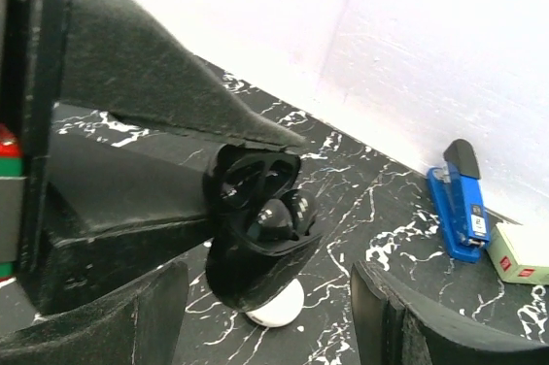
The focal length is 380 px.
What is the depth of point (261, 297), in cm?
12.1
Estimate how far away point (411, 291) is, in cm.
10.6
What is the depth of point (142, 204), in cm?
10.3
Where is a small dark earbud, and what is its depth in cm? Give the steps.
Position in the image: (300, 201)
Edge pixels: (294, 190), (310, 227)
Span in pixels = √((310 - 294)² + (227 - 190)²) = 40 px
Actual span ≈ 1.3 cm
Depth = focal length × actual span / span in pixels = 380 × 1.3 / 40 = 12.3 cm
